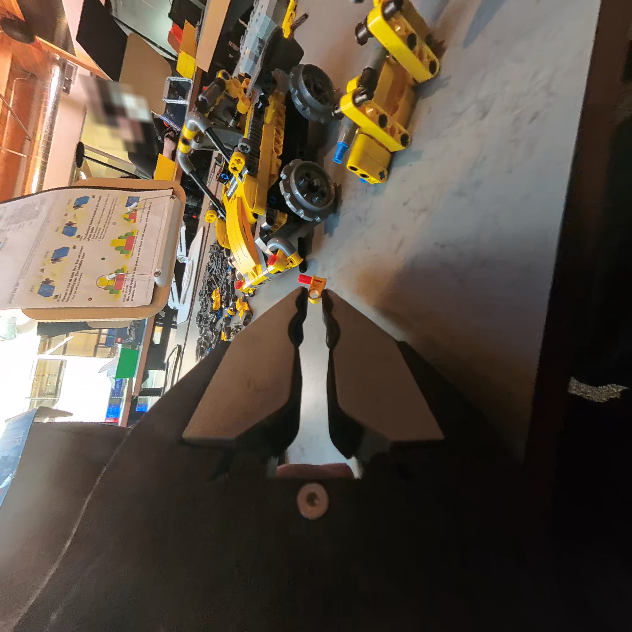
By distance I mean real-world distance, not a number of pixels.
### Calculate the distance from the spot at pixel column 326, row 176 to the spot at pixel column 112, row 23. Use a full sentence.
The vector from the spot at pixel column 326, row 176 to the spot at pixel column 112, row 23 has a length of 85.6 inches.

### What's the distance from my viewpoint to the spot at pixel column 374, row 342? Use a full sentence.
By my estimate, the spot at pixel column 374, row 342 is 3.7 inches from the camera.

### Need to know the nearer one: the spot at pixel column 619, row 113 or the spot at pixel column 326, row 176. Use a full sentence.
Between the spot at pixel column 619, row 113 and the spot at pixel column 326, row 176, the lens is nearest to the spot at pixel column 619, row 113.

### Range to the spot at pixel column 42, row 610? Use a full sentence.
In this image, the depth of the spot at pixel column 42, row 610 is roughly 1.6 inches.

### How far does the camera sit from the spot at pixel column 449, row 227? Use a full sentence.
Along the camera's viewing axis, the spot at pixel column 449, row 227 is 4.2 inches out.

